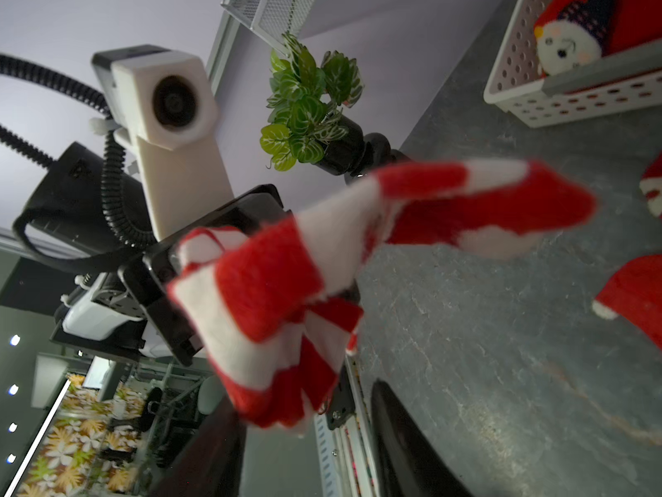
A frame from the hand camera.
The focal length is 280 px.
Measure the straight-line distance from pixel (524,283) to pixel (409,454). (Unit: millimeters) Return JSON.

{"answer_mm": 305}

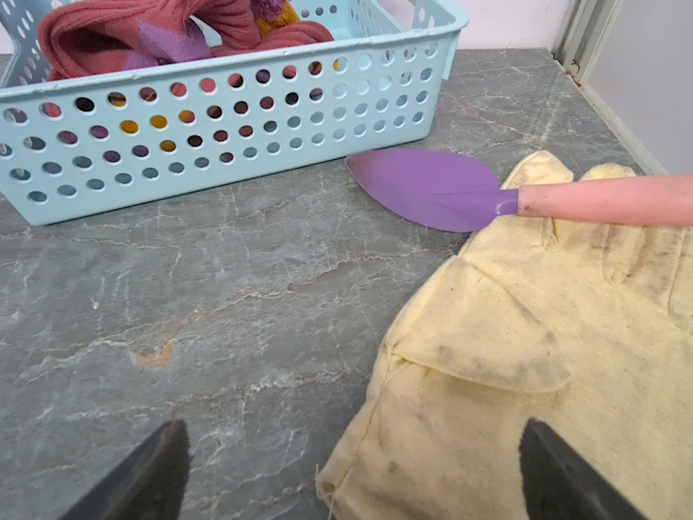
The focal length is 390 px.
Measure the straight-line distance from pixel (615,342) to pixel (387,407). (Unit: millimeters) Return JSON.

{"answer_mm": 107}

